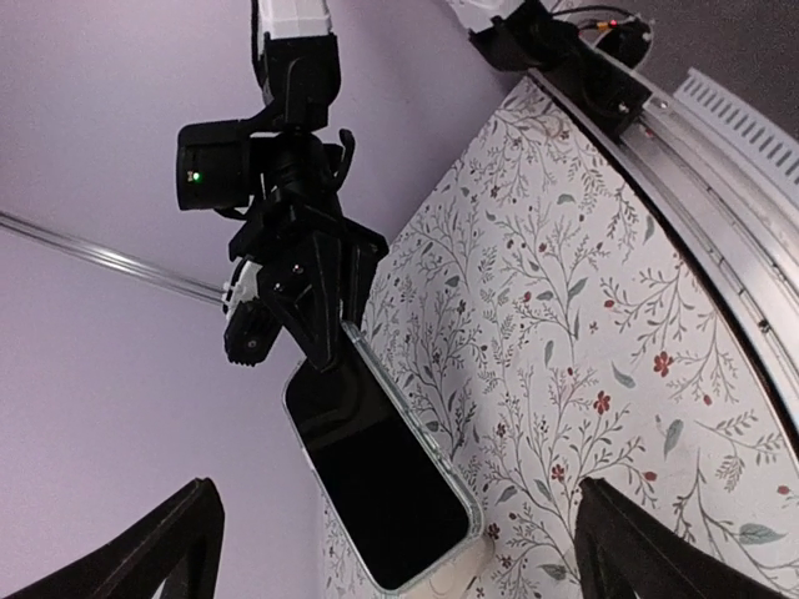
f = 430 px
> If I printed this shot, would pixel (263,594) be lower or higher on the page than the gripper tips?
lower
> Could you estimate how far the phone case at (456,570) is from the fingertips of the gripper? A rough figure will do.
368 millimeters
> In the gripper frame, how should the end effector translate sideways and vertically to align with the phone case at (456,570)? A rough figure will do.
61 millimeters to the right / 330 millimeters down
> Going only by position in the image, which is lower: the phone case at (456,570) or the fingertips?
the phone case at (456,570)
